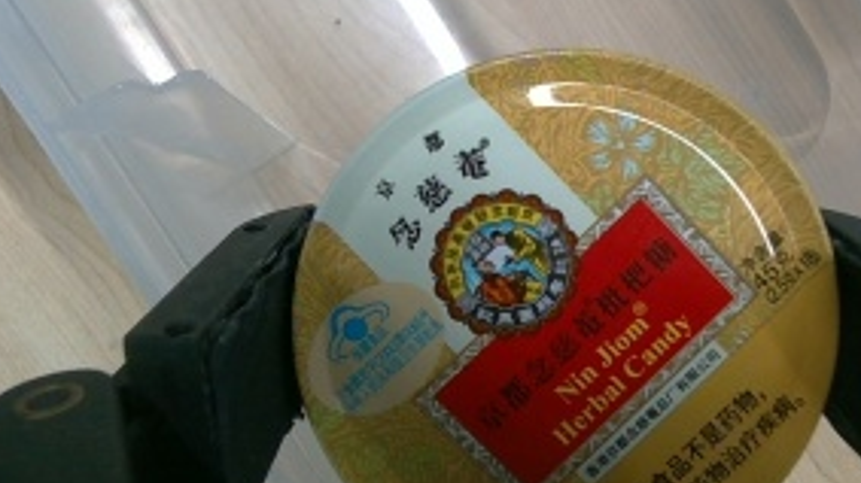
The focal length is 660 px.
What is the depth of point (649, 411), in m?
0.077
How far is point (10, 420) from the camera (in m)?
0.058
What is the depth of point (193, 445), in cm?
6.6
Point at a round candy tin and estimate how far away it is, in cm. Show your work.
Location: (567, 314)
Endpoints: (296, 309), (835, 309)
Apparent span = 835 - 296 = 539 px
Real span ≈ 6.4 cm
Depth = focal length · real span / apparent span = 660 · 6.4 / 539 = 7.8 cm
